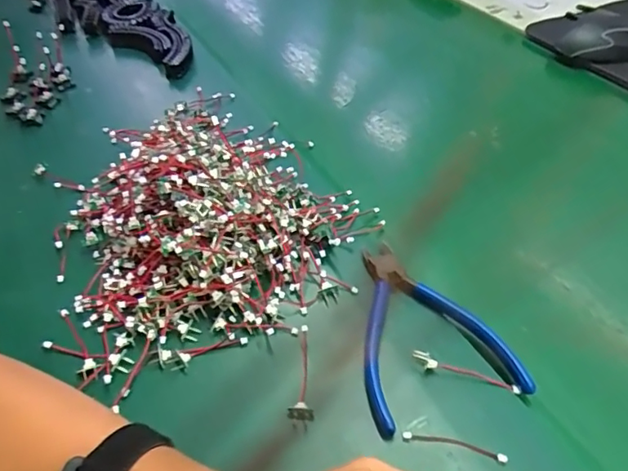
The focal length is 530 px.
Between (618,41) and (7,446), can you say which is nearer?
(7,446)

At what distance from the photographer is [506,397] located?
36.6 centimetres

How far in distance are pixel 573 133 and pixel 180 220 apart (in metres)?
0.614

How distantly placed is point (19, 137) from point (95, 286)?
0.263m

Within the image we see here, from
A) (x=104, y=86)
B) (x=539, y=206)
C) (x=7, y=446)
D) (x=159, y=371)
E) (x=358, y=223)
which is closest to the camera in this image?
(x=7, y=446)

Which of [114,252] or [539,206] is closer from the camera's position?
[114,252]

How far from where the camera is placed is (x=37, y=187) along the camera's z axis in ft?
1.594

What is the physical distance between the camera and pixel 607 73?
26.23 inches

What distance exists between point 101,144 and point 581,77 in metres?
0.602

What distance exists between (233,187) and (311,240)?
0.254ft

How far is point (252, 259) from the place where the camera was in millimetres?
396

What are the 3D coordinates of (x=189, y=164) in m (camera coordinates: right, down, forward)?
(-0.094, -0.053, 0.383)

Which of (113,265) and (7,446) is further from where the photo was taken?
(113,265)

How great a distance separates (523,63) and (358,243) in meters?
0.644

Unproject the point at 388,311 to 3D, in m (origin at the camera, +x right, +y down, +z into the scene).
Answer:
(0.052, 0.054, 0.391)

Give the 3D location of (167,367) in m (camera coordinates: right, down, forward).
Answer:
(-0.100, 0.089, 0.359)

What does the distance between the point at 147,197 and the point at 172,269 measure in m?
0.058

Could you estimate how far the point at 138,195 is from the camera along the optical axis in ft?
1.273

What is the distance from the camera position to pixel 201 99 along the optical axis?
22.40 inches

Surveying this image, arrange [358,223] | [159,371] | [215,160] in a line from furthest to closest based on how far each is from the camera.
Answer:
[358,223] > [215,160] > [159,371]

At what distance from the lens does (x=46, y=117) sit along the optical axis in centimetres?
56.0

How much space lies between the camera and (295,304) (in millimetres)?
396

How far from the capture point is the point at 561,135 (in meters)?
0.773
